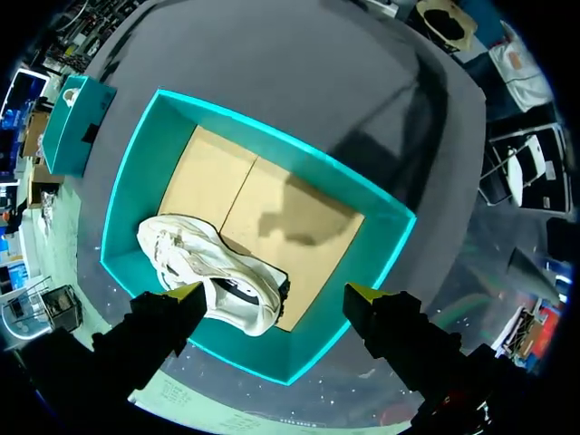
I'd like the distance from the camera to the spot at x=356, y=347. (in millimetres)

345 millimetres or so.

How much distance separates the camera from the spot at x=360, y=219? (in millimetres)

Roughly 320 millimetres.

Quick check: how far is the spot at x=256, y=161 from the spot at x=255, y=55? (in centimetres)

Roughly 25.5 centimetres in a straight line.

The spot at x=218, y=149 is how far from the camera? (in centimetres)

It's about 31.9 centimetres away.

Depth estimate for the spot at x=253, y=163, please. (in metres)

The spot at x=253, y=163 sits about 0.319 metres away.

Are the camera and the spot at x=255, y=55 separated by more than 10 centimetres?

Yes

